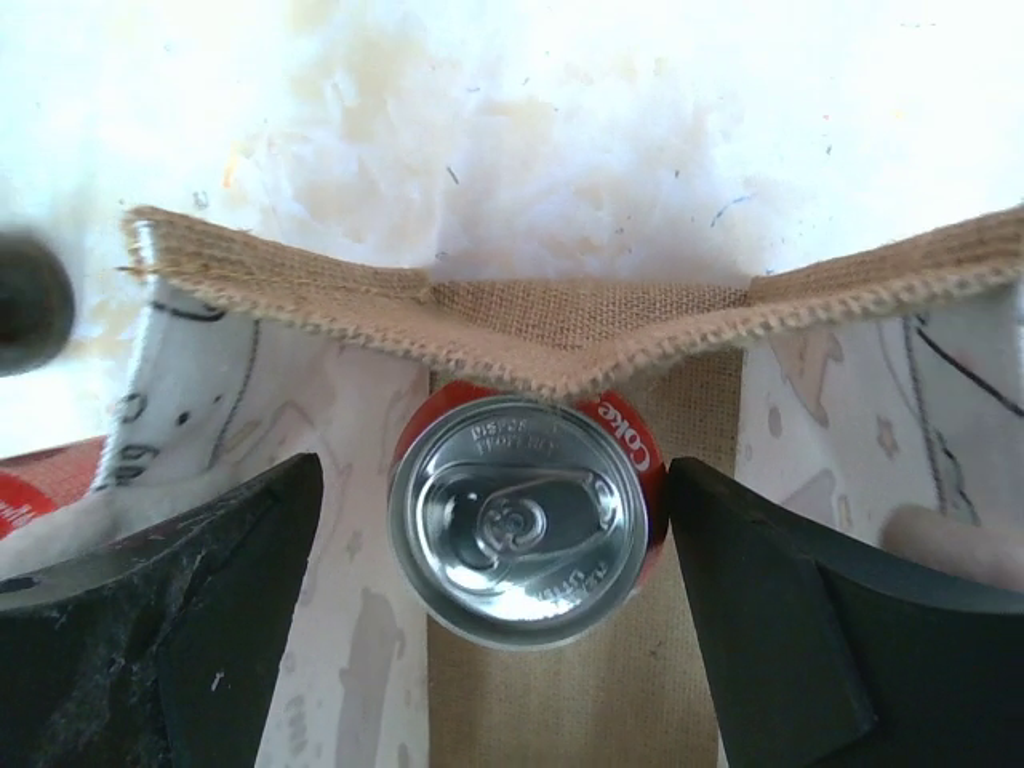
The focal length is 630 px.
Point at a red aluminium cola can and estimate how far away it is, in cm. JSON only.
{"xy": [528, 520], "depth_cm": 12.7}
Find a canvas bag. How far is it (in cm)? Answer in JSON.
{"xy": [620, 696], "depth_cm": 24.5}
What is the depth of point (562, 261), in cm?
23.7
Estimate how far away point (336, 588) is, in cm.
18.4
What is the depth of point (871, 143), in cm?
22.0
